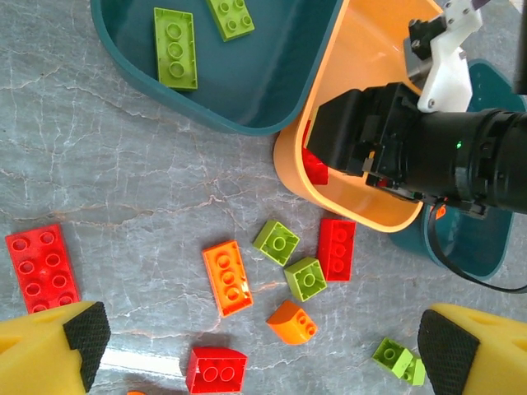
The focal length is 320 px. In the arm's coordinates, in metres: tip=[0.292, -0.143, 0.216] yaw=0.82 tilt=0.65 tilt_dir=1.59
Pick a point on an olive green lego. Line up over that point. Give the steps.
Olive green lego: pixel (277, 242)
Spot straight below the gripper: (149, 237)
Error right in the picture ≈ 0.116 m
Error up in the picture ≈ -0.012 m
Picture right, in the arm's axes = (cos(yaw), sin(yaw)) = (cos(0.82), sin(0.82)) = (0.682, 0.731)
Picture up, in the arm's axes = (-sin(yaw), cos(yaw)) = (-0.731, 0.682)
Move = error right × picture right + error up × picture up = 0.116 × (0.682, 0.731) + (-0.012) × (-0.731, 0.682) = (0.088, 0.077) m
Target = tip + move = (0.292, -0.143) + (0.088, 0.077) = (0.380, -0.066) m
Length of the move = √(0.088² + 0.077²) = 0.117 m
Lined up to begin with (within 0.02 m)? 0.117 ≥ 0.02, so no
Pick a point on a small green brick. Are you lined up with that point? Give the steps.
Small green brick: pixel (305, 276)
Spot straight below the gripper: (149, 237)
Error right in the picture ≈ 0.145 m
Error up in the picture ≈ -0.047 m
Picture right, in the arm's axes = (cos(yaw), sin(yaw)) = (cos(0.82), sin(0.82)) = (0.682, 0.731)
Picture up, in the arm's axes = (-sin(yaw), cos(yaw)) = (-0.731, 0.682)
Move = error right × picture right + error up × picture up = 0.145 × (0.682, 0.731) + (-0.047) × (-0.731, 0.682) = (0.133, 0.074) m
Target = tip + move = (0.292, -0.143) + (0.133, 0.074) = (0.425, -0.069) m
Length of the move = √(0.133² + 0.074²) = 0.152 m
Lined up (within 0.02 m)? 0.152 ≥ 0.02, so no
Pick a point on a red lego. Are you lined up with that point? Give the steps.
Red lego: pixel (37, 250)
Spot straight below the gripper: (149, 237)
Error right in the picture ≈ -0.078 m
Error up in the picture ≈ -0.002 m
Picture right, in the arm's axes = (cos(yaw), sin(yaw)) = (cos(0.82), sin(0.82)) = (0.682, 0.731)
Picture up, in the arm's axes = (-sin(yaw), cos(yaw)) = (-0.731, 0.682)
Move = error right × picture right + error up × picture up = -0.078 × (0.682, 0.731) + (-0.002) × (-0.731, 0.682) = (-0.052, -0.058) m
Target = tip + move = (0.292, -0.143) + (-0.052, -0.058) = (0.240, -0.201) m
Length of the move = √((-0.052)² + (-0.058)²) = 0.078 m
Lined up (within 0.02 m)? 0.078 ≥ 0.02, so no
